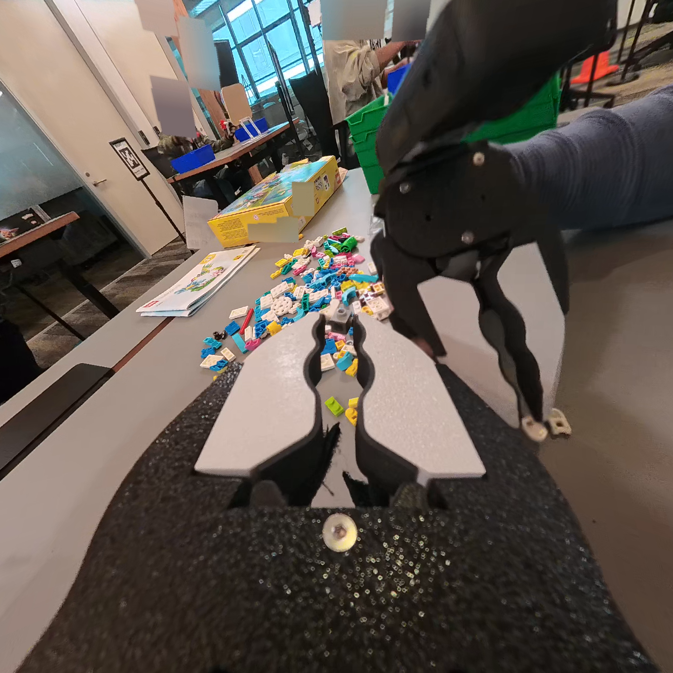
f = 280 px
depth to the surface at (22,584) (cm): 19.3
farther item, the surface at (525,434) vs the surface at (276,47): surface at (276,47)
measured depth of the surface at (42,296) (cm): 299.4
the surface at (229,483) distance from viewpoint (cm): 6.1
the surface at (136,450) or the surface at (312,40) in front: surface at (136,450)
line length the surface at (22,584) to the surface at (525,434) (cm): 34.0
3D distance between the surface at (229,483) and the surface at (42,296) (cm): 428.5
